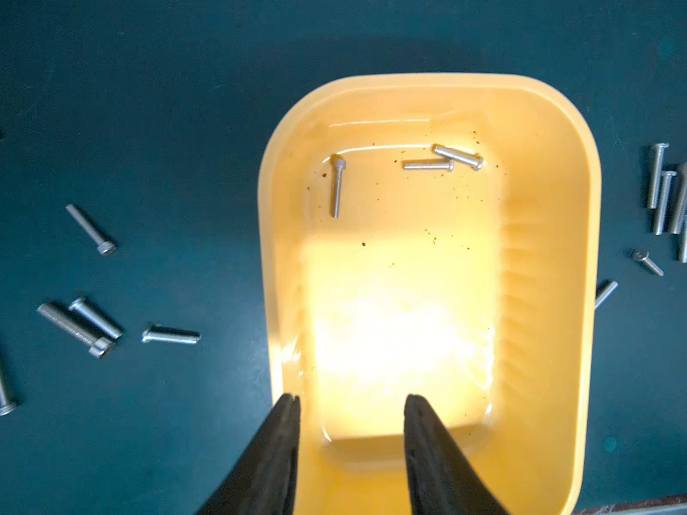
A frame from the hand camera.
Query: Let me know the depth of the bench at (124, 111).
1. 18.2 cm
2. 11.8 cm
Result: 1.
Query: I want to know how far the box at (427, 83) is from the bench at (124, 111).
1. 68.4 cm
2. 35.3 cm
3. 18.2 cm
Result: 3.
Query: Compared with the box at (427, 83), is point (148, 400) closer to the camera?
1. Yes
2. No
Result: 2.
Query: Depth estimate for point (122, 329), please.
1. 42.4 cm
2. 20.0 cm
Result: 2.
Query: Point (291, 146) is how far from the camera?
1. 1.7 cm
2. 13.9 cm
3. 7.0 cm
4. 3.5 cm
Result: 2.
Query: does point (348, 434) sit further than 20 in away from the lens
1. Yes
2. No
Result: 2.
